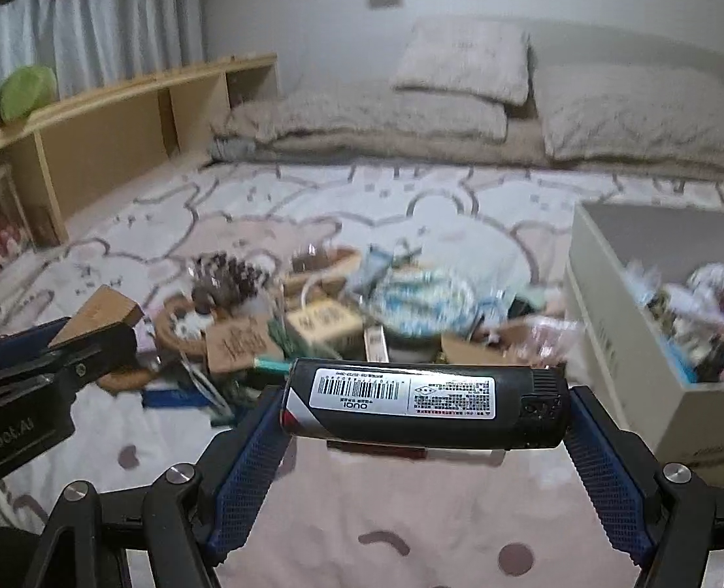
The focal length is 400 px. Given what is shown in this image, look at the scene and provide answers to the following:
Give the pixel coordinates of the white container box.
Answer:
(718, 330)

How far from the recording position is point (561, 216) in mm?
629

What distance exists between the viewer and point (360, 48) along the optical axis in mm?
1247

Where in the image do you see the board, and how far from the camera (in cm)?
(104,315), 16.3 cm

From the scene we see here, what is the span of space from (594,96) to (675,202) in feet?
1.278

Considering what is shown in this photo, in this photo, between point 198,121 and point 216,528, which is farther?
point 198,121

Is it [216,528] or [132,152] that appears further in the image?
[132,152]

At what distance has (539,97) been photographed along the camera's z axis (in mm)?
981

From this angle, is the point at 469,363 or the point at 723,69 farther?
the point at 723,69

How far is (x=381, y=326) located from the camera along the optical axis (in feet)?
1.280

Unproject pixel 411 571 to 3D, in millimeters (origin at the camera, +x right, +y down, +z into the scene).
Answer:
(23, 173, 208)

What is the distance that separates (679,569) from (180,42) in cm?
173.1

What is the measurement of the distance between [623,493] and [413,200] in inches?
28.24

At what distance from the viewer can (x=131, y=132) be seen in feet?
3.470

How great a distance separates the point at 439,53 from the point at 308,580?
118.6 cm

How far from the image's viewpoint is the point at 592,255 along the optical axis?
0.328 metres

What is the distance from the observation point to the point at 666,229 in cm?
37.5

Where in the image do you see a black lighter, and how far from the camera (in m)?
(425,402), 0.103 m

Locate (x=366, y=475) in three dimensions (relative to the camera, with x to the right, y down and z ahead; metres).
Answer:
(-0.001, 0.136, 0.282)

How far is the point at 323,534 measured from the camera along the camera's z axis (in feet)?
0.787
